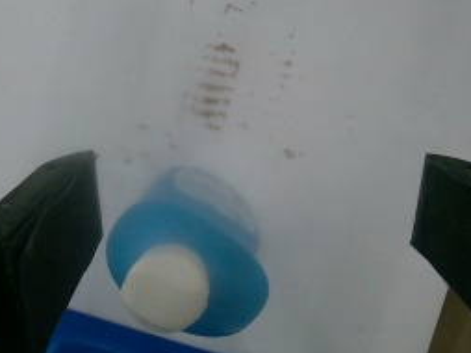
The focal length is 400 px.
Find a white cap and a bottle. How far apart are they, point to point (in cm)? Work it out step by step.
White cap: pixel (165, 283), depth ≈ 15.1 cm
Bottle: pixel (188, 274), depth ≈ 15.6 cm
Offset across the image ≈ 0.8 cm
Depth offset = 15.6 - 15.1 = 0.5 cm
Distance = √(offset across the image² + depth offset²) = √(0.8² + 0.5²) = 0.9 cm
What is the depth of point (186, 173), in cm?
34.5
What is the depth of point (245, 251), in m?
0.197
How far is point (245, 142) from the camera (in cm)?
34.2
